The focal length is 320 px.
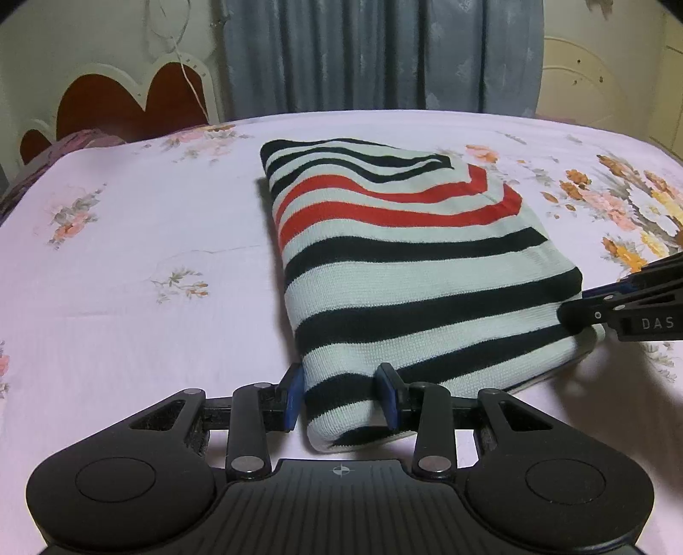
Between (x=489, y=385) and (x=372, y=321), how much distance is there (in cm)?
7.2

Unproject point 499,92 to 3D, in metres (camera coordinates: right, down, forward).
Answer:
(0.824, -1.126, 1.375)

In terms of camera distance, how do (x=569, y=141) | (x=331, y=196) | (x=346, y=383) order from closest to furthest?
(x=346, y=383) → (x=331, y=196) → (x=569, y=141)

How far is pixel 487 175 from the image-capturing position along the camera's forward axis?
0.970 ft

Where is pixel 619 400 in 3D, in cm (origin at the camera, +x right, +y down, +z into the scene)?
(19.3, 7.2, 16.3)

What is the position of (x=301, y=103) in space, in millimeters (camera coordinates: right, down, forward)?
(-246, -1028, 1477)

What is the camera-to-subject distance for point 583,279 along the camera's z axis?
0.244 m

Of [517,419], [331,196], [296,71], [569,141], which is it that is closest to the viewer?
[517,419]

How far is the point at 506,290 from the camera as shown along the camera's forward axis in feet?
0.613

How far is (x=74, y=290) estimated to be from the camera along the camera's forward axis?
0.812ft

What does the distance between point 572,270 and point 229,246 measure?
282 mm

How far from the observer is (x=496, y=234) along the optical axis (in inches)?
8.73

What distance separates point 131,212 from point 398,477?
42.0 centimetres

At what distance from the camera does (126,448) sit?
5.8 centimetres

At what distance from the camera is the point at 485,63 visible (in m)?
1.273

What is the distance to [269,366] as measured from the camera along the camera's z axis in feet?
0.652

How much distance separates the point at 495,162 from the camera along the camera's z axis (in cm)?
39.8

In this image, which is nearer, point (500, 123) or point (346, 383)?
point (346, 383)

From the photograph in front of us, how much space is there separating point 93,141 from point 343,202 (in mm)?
1616

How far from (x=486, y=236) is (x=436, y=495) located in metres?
0.203

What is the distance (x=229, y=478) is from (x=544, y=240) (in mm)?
250

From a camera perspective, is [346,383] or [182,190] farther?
[182,190]

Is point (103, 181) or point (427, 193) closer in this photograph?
point (427, 193)
